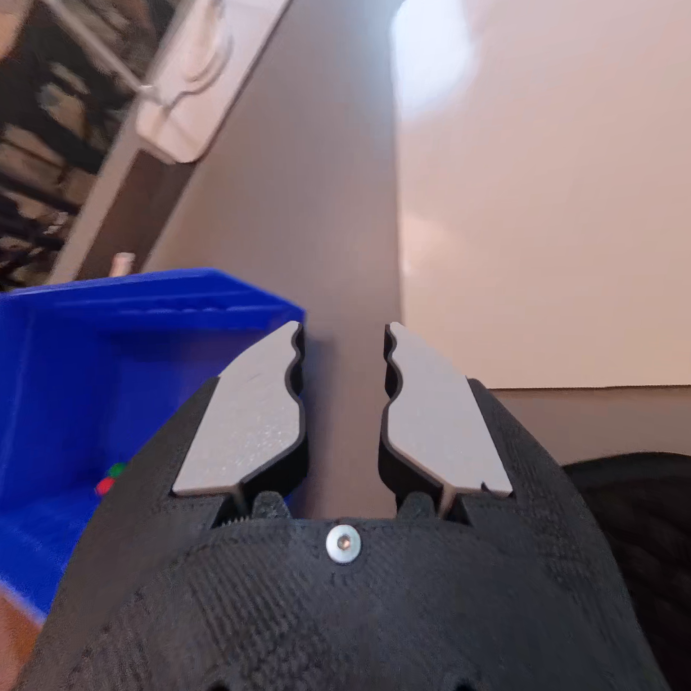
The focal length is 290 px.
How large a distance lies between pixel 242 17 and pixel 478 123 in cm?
32.4

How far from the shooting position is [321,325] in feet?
0.798

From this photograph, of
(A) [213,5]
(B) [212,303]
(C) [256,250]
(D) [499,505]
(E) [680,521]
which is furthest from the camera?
(A) [213,5]

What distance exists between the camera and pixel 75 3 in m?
1.965

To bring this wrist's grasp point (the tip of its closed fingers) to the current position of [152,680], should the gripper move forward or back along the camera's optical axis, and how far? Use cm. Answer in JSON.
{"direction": "back", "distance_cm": 10.8}

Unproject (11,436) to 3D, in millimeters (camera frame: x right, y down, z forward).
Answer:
(-324, 89, 281)

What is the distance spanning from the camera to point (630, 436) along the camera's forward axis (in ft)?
0.510

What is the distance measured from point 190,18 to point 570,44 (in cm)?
44.4

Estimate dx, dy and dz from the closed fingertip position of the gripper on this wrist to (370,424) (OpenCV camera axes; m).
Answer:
(0.019, 0.067, 0.071)

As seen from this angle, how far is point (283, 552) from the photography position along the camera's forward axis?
49mm

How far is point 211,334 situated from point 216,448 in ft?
0.803

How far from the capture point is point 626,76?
0.573ft

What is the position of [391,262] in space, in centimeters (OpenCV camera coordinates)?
(3.6, -6.4, 22.4)

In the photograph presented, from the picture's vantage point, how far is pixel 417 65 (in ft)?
0.769

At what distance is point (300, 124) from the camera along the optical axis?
11.01 inches

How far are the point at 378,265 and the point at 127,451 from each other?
0.334 metres

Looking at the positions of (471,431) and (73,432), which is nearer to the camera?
(471,431)

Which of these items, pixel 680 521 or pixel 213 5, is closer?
pixel 680 521

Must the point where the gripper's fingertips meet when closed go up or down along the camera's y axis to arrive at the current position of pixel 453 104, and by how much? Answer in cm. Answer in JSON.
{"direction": "up", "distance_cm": 17.2}

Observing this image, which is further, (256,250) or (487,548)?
(256,250)

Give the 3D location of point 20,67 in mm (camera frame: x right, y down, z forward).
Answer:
(-1152, -986, 1027)

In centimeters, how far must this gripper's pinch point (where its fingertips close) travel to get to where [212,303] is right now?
12.0

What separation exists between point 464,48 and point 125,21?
2.961 m

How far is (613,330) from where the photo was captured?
0.163 m

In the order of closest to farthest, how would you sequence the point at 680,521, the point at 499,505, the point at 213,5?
the point at 499,505, the point at 680,521, the point at 213,5

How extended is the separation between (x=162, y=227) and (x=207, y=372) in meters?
0.200

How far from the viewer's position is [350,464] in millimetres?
218
